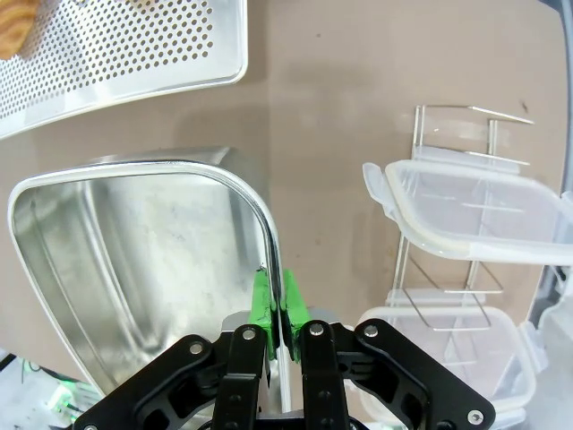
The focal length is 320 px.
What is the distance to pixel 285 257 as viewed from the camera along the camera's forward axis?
1.143 feet

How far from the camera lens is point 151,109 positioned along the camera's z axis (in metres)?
0.311

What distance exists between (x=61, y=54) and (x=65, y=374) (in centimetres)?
53.6

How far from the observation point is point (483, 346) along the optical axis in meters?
0.277

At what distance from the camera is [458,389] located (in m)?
0.075

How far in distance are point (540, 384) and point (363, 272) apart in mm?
265

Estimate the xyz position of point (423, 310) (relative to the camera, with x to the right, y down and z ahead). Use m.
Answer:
(0.153, 0.099, 0.332)

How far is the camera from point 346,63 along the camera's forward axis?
0.284m

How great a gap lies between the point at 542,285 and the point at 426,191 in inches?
9.04

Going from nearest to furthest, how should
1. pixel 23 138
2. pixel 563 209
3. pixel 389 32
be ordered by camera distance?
pixel 389 32
pixel 563 209
pixel 23 138

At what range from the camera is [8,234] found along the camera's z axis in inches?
14.92

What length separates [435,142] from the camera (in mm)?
299

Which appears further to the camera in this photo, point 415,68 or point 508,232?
point 508,232

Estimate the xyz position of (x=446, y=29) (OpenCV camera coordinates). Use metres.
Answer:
(0.162, -0.195, 0.263)

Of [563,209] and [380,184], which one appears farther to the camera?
[563,209]

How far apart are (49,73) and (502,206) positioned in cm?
51.6

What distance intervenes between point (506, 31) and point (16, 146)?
2.071 feet

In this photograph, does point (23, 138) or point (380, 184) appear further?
point (23, 138)

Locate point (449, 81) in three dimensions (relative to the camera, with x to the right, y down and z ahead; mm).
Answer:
(164, -140, 279)

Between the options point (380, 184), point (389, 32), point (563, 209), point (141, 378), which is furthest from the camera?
point (563, 209)

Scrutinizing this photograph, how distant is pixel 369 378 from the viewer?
103 millimetres

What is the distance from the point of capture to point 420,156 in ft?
0.996

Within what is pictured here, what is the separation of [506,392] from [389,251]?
195 millimetres
